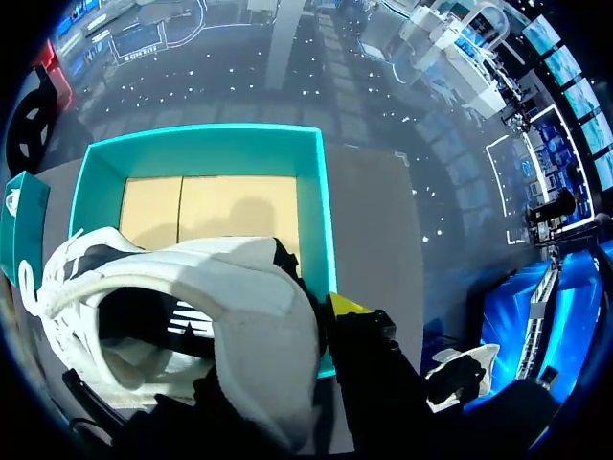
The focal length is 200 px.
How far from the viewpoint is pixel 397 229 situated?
0.405 metres

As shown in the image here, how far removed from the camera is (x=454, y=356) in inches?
28.11

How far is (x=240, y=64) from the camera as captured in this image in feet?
1.338

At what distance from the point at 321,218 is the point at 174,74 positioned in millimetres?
573

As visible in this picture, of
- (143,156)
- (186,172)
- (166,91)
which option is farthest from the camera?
(166,91)

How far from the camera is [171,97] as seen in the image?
0.341 m

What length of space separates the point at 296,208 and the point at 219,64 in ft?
1.531

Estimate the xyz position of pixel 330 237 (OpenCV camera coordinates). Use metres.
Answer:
(0.021, 0.017, 0.215)

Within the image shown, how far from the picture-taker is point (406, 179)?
1.457ft

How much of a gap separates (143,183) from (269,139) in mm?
272

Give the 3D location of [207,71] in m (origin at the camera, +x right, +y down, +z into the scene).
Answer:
(-0.276, -0.399, 0.379)

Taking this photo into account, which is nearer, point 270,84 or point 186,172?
point 186,172

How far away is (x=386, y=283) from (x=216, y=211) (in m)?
0.343

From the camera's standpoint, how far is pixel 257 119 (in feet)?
1.254

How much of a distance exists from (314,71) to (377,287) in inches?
22.56

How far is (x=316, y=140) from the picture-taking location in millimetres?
240

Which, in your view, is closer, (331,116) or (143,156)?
(143,156)

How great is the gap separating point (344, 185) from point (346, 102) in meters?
0.245

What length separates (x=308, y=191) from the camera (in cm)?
27.6

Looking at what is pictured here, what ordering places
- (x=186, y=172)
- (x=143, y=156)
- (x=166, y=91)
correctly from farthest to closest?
1. (x=166, y=91)
2. (x=186, y=172)
3. (x=143, y=156)

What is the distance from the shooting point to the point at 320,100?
436mm

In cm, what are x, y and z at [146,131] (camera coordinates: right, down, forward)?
(-21.8, -11.8, 18.3)

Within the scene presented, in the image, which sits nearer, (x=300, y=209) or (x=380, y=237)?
(x=300, y=209)
